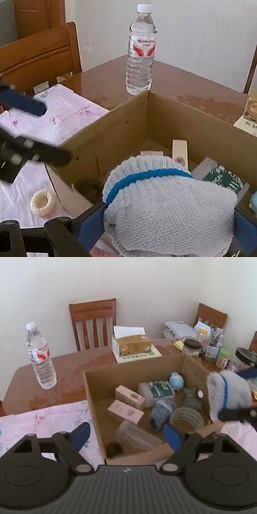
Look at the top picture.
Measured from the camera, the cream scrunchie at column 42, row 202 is 359 millimeters away.
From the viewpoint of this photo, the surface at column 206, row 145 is 381 millimeters away.
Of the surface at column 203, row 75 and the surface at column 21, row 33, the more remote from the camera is the surface at column 21, row 33.
